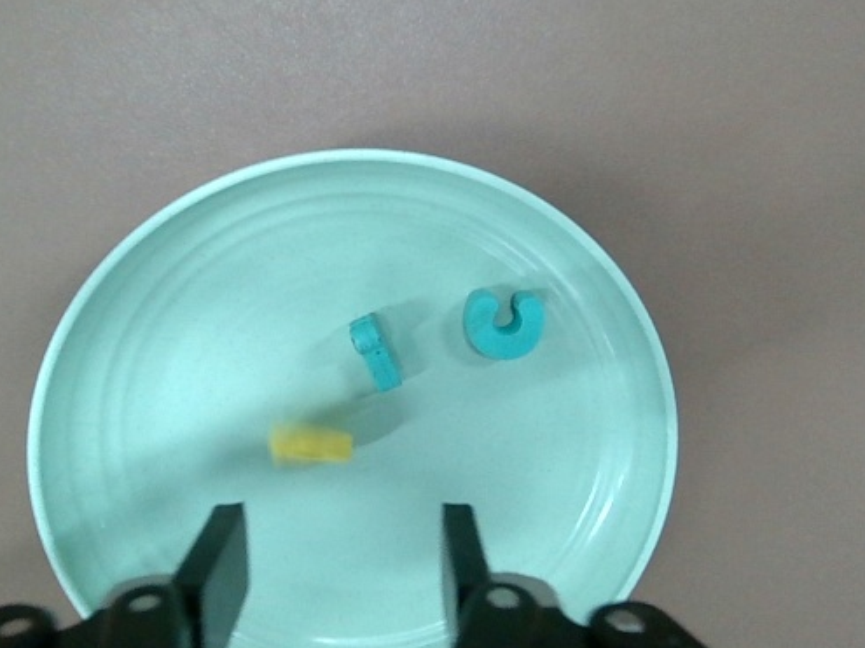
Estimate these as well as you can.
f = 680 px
Looking at the gripper, is the green plate located at column 201, row 337 off to its left or its right?
Answer: left
From where this photo was taken, how far away is the green plate located at column 201, row 337 (mm)?
Answer: 214mm
